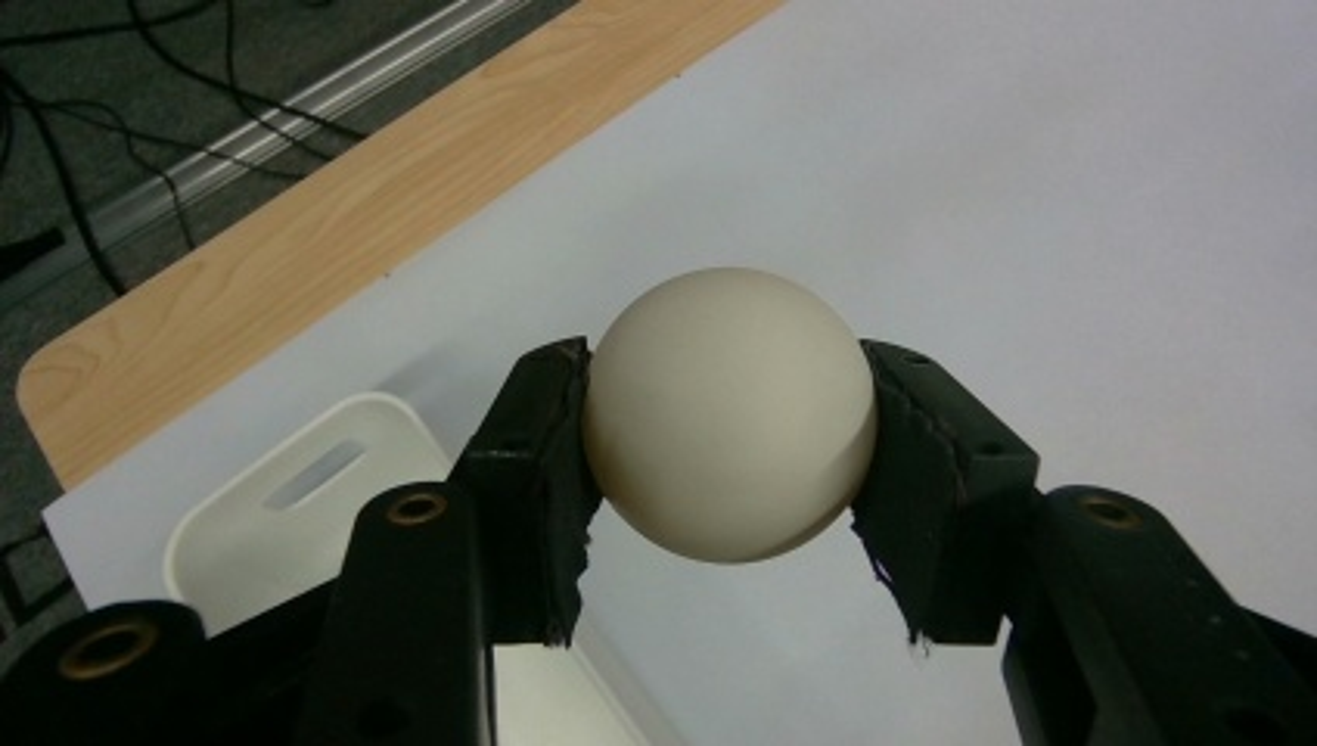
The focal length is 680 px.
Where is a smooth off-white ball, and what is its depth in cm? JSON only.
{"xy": [728, 427], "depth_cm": 8.3}
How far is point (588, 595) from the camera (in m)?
0.31
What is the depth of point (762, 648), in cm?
29.9
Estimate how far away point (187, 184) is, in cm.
110.8
